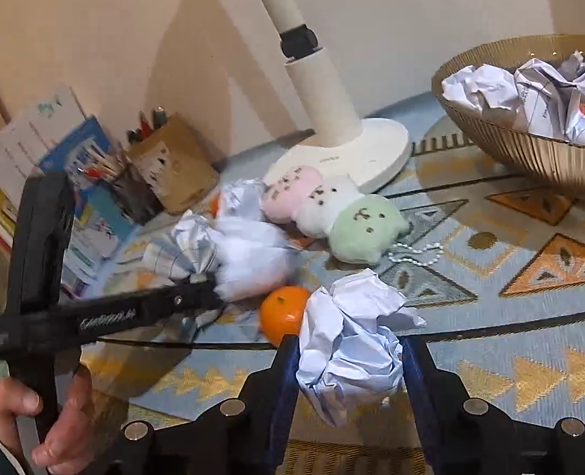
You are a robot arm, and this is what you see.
**How far away from the viewer does the spot at (73, 341) sit? I need it in cm. Tell me briefly.**
It's about 13.8 centimetres away.

**I'd like to know the distance between the spot at (235, 50) and the spot at (313, 284). I need it in cm. Tell me briefly.**
They're about 31.2 centimetres apart.

**So how far is the spot at (405, 183) from the spot at (540, 47)? I need it in cm. Tell me briefly.**
Looks like 22.2 centimetres.

**Which is closest to the camera between the spot at (235, 50) and the spot at (313, 284)? Tell me briefly.**
Should be the spot at (313, 284).

